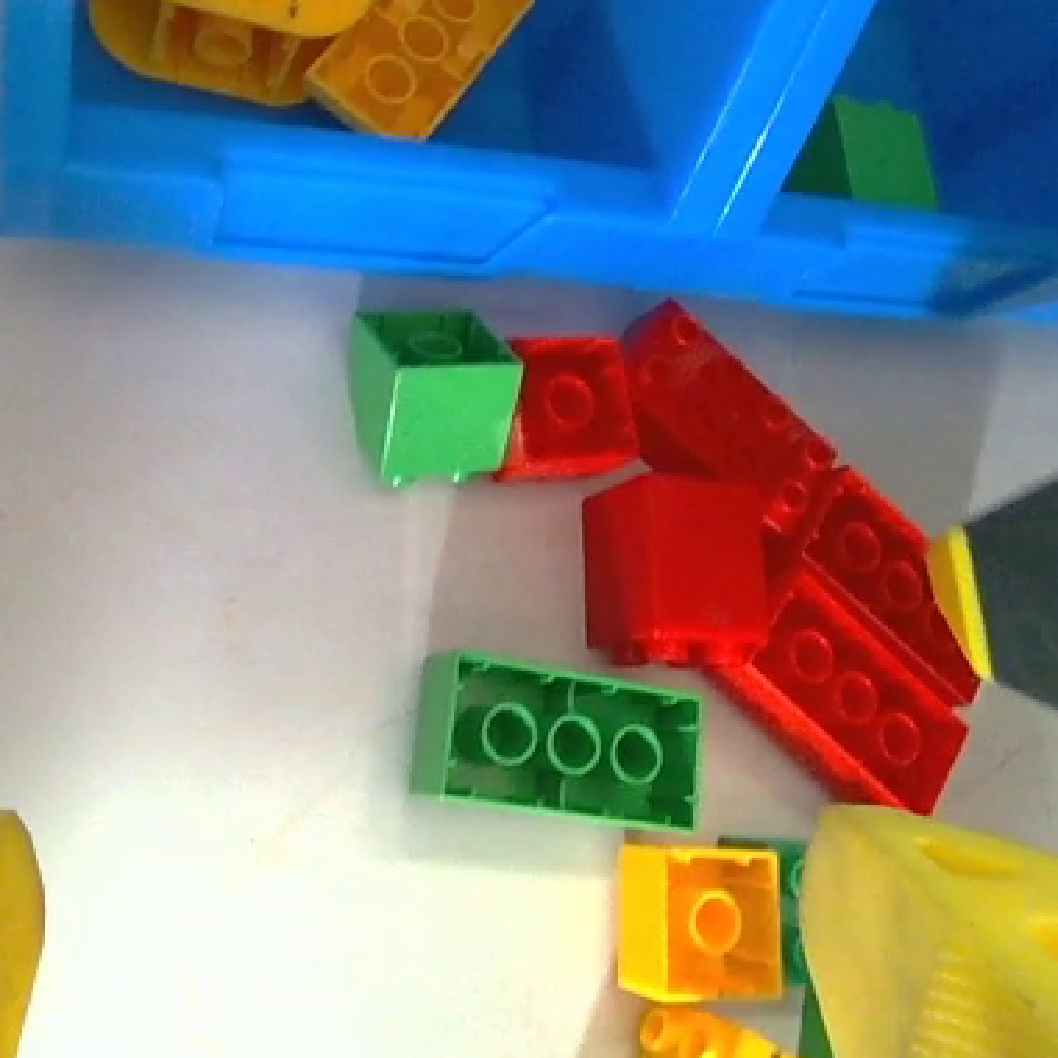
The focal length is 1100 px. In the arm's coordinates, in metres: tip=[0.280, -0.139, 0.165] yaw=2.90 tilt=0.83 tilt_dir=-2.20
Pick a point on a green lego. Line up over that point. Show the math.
Green lego: at (867, 146)
Going straight down, the gripper lands at: (148, 831)
Gap right in the image ≈ 0.181 m
Gap up in the image ≈ 0.177 m
Image right, in the arm's axes = (cos(yaw), sin(yaw)) = (cos(2.90), sin(2.90)) = (-0.971, 0.239)
Image up, in the arm's axes = (-sin(yaw), cos(yaw)) = (-0.239, -0.971)
Move = gap right × image right + gap up × image up = 0.181 × (-0.971, 0.239) + 0.177 × (-0.239, -0.971) = (-0.218, -0.129) m
Target = tip + move = (0.280, -0.139) + (-0.218, -0.129) = (0.062, -0.268) m
Distance to move = √((-0.218)² + (-0.129)²) = 0.253 m
Already lined up (within 0.02 m)? 0.253 ≥ 0.02, so no
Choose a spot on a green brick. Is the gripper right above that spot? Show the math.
Green brick: at (516, 736)
Going straight down, the gripper lands at: (148, 831)
Gap right in the image ≈ 0.077 m
Gap up in the image ≈ 0.019 m
Image right, in the arm's axes = (cos(yaw), sin(yaw)) = (cos(2.90), sin(2.90)) = (-0.971, 0.239)
Image up, in the arm's axes = (-sin(yaw), cos(yaw)) = (-0.239, -0.971)
Move = gap right × image right + gap up × image up = 0.077 × (-0.971, 0.239) + 0.019 × (-0.239, -0.971) = (-0.079, 0.000) m
Target = tip + move = (0.280, -0.139) + (-0.079, 0.000) = (0.201, -0.139) m
Distance to move = √((-0.079)² + 0.000²) = 0.079 m
Lined up (within 0.02 m)? 0.079 ≥ 0.02, so no
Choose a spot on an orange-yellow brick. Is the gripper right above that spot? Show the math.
Orange-yellow brick: at (694, 906)
Going straight down, the gripper lands at: (148, 831)
Gap right in the image ≈ 0.117 m
Gap up in the image ≈ -0.018 m
Image right, in the arm's axes = (cos(yaw), sin(yaw)) = (cos(2.90), sin(2.90)) = (-0.971, 0.239)
Image up, in the arm's axes = (-sin(yaw), cos(yaw)) = (-0.239, -0.971)
Move = gap right × image right + gap up × image up = 0.117 × (-0.971, 0.239) + (-0.018) × (-0.239, -0.971) = (-0.109, 0.045) m
Target = tip + move = (0.280, -0.139) + (-0.109, 0.045) = (0.171, -0.094) m
Distance to move = √((-0.109)² + 0.045²) = 0.118 m
Lined up (within 0.02 m)? 0.118 ≥ 0.02, so no
